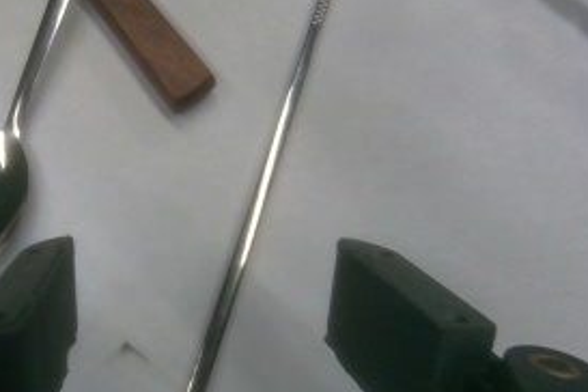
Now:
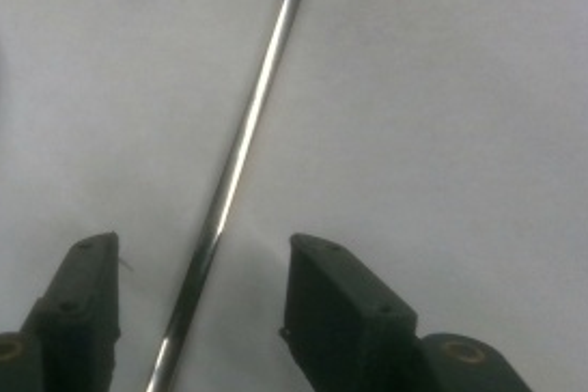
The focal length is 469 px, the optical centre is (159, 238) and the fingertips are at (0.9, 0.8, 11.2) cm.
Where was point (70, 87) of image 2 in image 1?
[98, 206]
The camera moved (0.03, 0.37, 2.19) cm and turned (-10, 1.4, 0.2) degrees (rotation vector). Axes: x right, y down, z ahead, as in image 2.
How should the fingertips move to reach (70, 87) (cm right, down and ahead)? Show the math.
Match in image 1: (98, 206)
Lens distortion: small
Without the rotation = (98, 206) rotated by (10, -1.4, -0.2) degrees = (84, 122)
Disparity in y = 122 − 87 = 35 px
Pixels from centre = 122 − 238 = -116 px
Depth = (focal length × move down − pixels from centre × move ahead) / disparity = (469 × 0.37 − (-116) × 2.19) / 35 = (173.53 − (-254.04)) / 35 = 427.57 / 35 = 12.2 cm
Right of the camera = (x − centre x) × depth / focal length = (70 − 159) × 12.2 / 469 = -2.3 cm
Down from the camera = (y − centre y) × depth / focal length = (87 − 238) × 12.2 / 469 = -3.9 cm
From the fingertips = (right, down, depth) − fingertips = (-2.3, -3.9, 12.2) − (0.9, 0.8, 11.2) = (-3.2, -4.7, 1.0) cm
Would closing now pinch that exact spot? no
